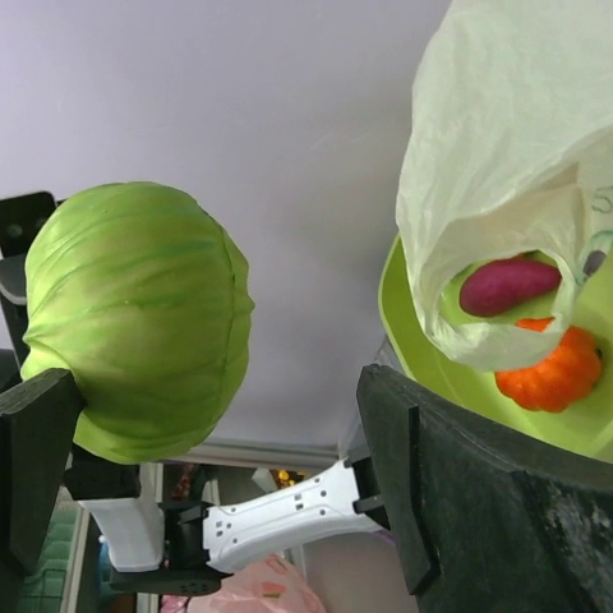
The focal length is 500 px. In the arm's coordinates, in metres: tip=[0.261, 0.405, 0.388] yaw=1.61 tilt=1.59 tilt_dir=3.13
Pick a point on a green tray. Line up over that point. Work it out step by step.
Green tray: pixel (611, 312)
Spot straight below the gripper: (217, 375)
Gap right in the picture ≈ -0.083 m, ignoring height (the point only appears right of the landing spot because of the viewpoint)
Gap up in the picture ≈ 0.196 m
Picture right, in the arm's axes = (cos(yaw), sin(yaw)) = (cos(1.61), sin(1.61)) = (-0.039, 0.999)
Picture up, in the arm's axes = (-sin(yaw), cos(yaw)) = (-0.999, -0.039)
Move = gap right × picture right + gap up × picture up = -0.083 × (-0.039, 0.999) + 0.196 × (-0.999, -0.039) = (-0.193, -0.091) m
New position = tip + move = (0.261, 0.405) + (-0.193, -0.091) = (0.068, 0.314) m
Length of the move = √((-0.193)² + (-0.091)²) = 0.213 m
Already lined up (within 0.02 m)? 0.213 ≥ 0.02, so no
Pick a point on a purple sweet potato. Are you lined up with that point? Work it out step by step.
Purple sweet potato: pixel (503, 284)
Spot straight below the gripper: (217, 375)
Gap right in the picture ≈ -0.130 m, ignoring height (the point only appears right of the landing spot because of the viewpoint)
Gap up in the picture ≈ 0.264 m
Picture right, in the arm's axes = (cos(yaw), sin(yaw)) = (cos(1.61), sin(1.61)) = (-0.039, 0.999)
Picture up, in the arm's axes = (-sin(yaw), cos(yaw)) = (-0.999, -0.039)
Move = gap right × picture right + gap up × picture up = -0.130 × (-0.039, 0.999) + 0.264 × (-0.999, -0.039) = (-0.259, -0.140) m
New position = tip + move = (0.261, 0.405) + (-0.259, -0.140) = (0.002, 0.265) m
Length of the move = √((-0.259)² + (-0.140)²) = 0.294 m
Lined up (within 0.02 m)? 0.294 ≥ 0.02, so no
